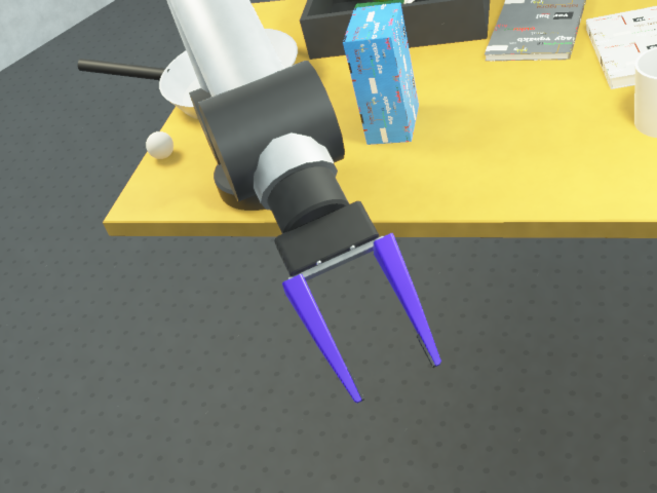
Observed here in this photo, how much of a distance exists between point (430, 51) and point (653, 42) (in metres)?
0.34

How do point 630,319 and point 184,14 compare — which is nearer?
point 184,14

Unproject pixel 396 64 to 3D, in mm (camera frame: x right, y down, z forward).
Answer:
(91, -244, 1156)

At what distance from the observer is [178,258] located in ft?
8.64

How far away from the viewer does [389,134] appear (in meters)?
1.24

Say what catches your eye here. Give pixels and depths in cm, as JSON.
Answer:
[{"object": "box", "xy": [382, 73], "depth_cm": 116.9}, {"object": "ball", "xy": [159, 145], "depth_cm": 132.3}, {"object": "book", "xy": [631, 39], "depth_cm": 127.2}]

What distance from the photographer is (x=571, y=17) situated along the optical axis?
4.484 feet

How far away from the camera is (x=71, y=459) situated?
2137 mm

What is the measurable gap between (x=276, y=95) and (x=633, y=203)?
48.4 centimetres

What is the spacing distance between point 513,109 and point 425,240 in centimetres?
121.6

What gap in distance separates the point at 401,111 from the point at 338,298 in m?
1.20

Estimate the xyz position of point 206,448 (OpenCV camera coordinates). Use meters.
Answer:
(-0.293, 0.487, 2.072)

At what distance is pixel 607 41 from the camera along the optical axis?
128.3 cm

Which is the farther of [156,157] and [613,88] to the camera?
[156,157]

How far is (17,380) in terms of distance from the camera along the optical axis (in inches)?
94.08

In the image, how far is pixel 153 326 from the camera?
2.43 metres

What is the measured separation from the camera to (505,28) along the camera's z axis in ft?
4.55

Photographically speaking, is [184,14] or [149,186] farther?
[149,186]
